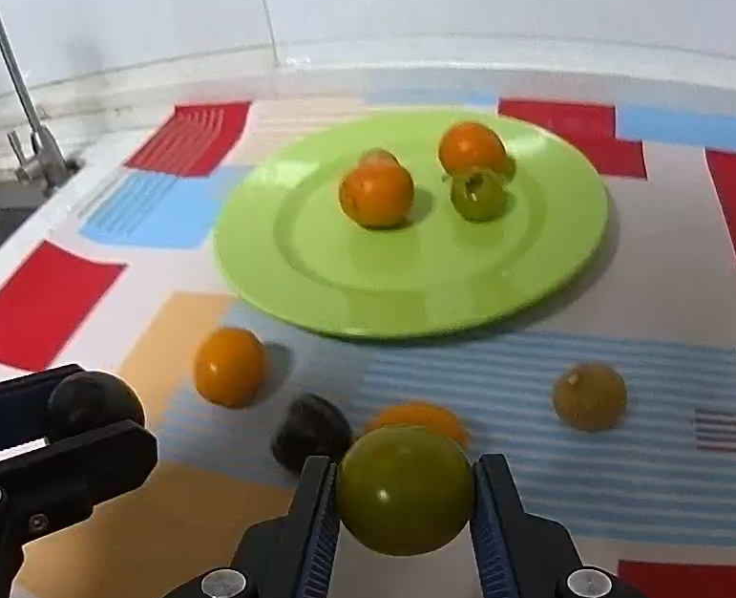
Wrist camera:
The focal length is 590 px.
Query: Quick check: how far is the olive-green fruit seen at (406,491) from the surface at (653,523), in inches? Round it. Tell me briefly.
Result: Close to 5 inches.
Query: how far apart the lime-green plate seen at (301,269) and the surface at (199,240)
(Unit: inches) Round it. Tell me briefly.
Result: About 4 inches.
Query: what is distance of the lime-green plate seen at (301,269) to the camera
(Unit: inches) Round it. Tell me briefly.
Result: Looks like 12 inches.
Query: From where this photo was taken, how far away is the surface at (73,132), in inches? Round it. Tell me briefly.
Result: About 22 inches.
